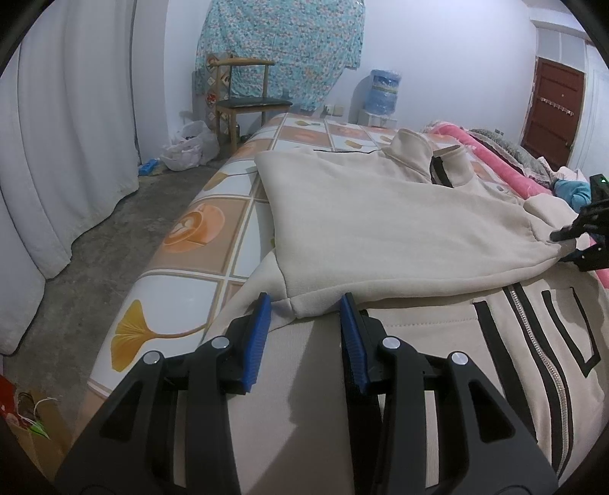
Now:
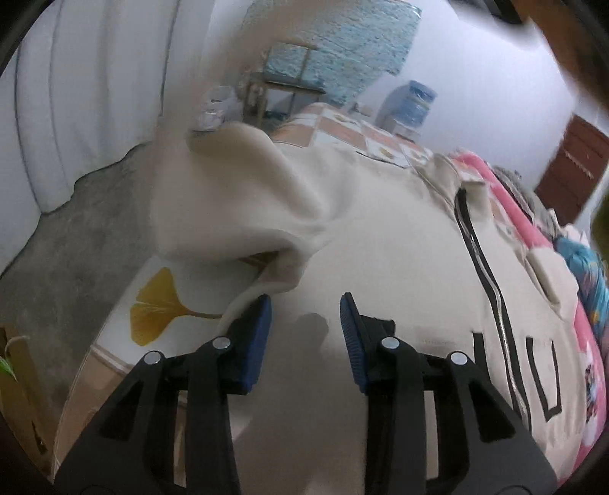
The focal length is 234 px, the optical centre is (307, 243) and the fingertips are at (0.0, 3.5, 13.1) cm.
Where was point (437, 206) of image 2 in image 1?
[412, 181]
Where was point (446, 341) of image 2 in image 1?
[447, 319]
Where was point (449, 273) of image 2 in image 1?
[436, 243]
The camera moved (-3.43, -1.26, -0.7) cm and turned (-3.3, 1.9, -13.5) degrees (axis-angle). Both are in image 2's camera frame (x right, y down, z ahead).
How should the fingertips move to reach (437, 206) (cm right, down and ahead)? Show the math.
In image 1: (412, 181)
Lens distortion: too large to triangulate
Depth ≈ 28.3 cm
Right of the camera ≈ 18.0 cm
Down from the camera ≈ -5.1 cm
From the fingertips = (right, down, depth) - fingertips = (18.0, -5.1, 28.3) - (0.0, 3.5, 13.1) = (18.0, -8.6, 15.2) cm
Would the fingertips close on that exact spot? no
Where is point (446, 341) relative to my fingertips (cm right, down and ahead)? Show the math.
In image 1: (447, 319)
Lens distortion: too large to triangulate
Depth ≈ 14.1 cm
Right of the camera ≈ 10.4 cm
Down from the camera ≈ 7.3 cm
From the fingertips = (right, down, depth) - fingertips = (10.4, 7.3, 14.1) - (0.0, 3.5, 13.1) = (10.4, 3.8, 1.0) cm
Would the fingertips close on that exact spot? no
